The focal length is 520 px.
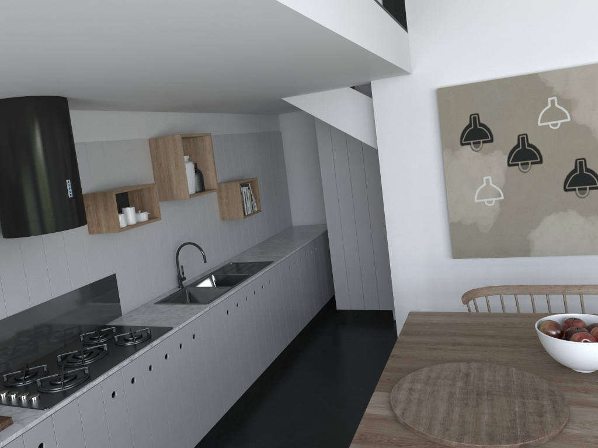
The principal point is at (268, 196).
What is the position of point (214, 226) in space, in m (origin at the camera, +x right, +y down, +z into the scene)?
(-0.50, 0.28, 4.74)

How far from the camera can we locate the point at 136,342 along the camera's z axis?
2920mm

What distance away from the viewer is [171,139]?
3857 millimetres

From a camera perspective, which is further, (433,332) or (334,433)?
(334,433)

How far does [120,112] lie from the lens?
3.68 metres

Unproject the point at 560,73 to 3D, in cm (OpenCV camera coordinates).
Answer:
(186, -79, 329)

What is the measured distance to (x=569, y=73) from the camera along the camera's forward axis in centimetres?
327

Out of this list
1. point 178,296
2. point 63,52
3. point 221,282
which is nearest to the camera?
point 63,52

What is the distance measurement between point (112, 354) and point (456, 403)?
5.89ft

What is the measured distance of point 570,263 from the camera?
11.4 feet

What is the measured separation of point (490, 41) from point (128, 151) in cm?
261

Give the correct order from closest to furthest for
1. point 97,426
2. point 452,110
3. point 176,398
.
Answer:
point 97,426 → point 176,398 → point 452,110

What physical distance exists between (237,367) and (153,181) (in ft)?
5.01

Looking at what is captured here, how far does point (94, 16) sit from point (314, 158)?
503cm

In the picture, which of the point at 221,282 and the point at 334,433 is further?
the point at 221,282

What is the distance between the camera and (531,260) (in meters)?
3.56

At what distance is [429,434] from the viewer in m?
1.67

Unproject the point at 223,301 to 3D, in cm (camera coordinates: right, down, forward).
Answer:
(-32, 75, 366)

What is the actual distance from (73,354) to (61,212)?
829mm

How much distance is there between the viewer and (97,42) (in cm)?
162

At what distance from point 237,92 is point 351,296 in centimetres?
282

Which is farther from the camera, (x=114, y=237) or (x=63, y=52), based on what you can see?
(x=114, y=237)

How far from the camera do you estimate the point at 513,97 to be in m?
3.42
